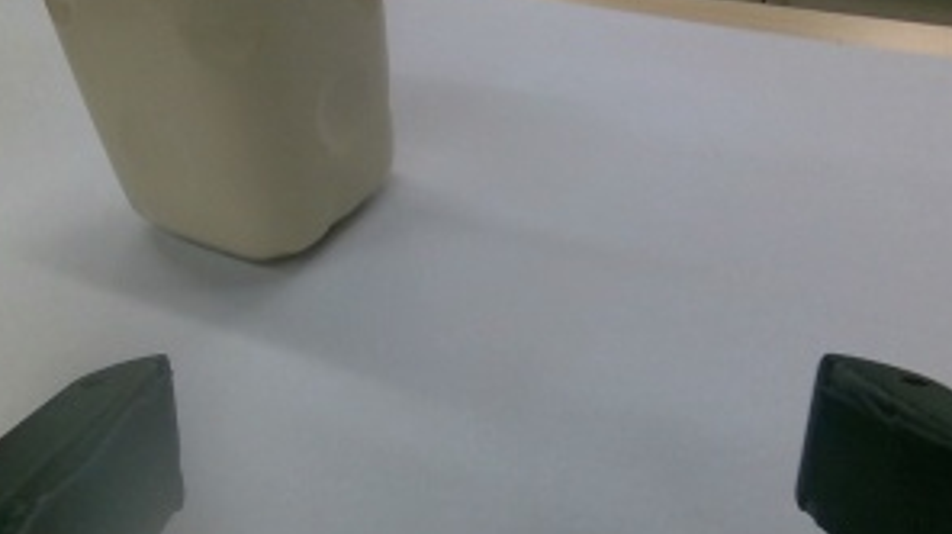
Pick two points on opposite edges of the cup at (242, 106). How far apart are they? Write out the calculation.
Real size ≈ 9.5 cm
Endpoints: (88, 106), (387, 106)
Apparent size = 387 - 88 = 299 px
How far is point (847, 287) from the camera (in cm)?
21.8
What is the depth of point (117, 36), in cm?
19.0
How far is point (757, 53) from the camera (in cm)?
34.2
